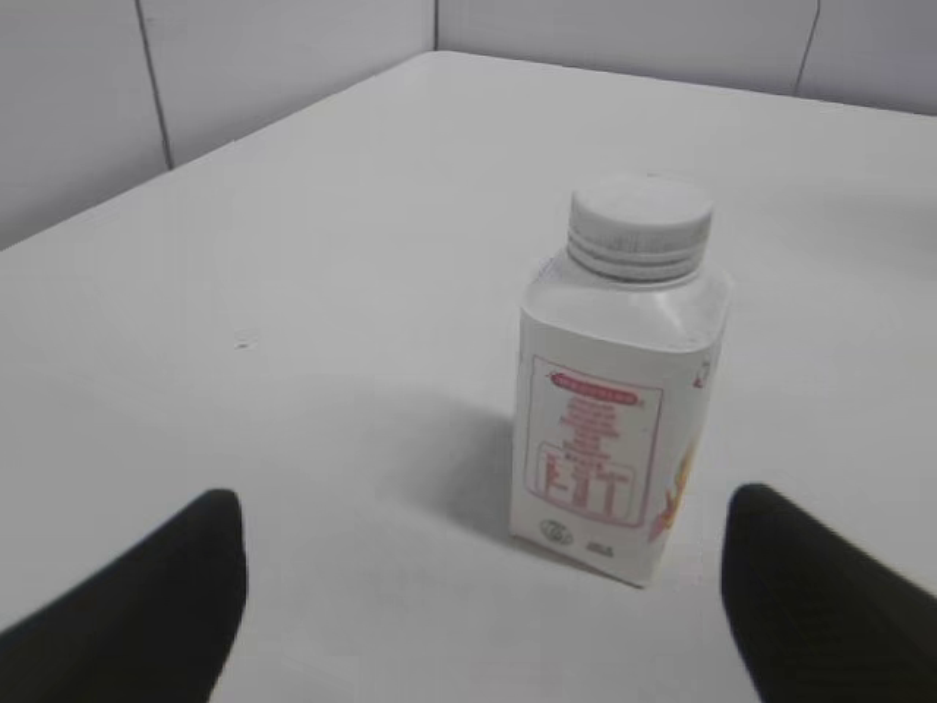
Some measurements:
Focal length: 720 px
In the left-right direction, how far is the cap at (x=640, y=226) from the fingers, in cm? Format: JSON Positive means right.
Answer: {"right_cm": 4.1}
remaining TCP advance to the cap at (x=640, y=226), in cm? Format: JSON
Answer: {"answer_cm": 8.5}
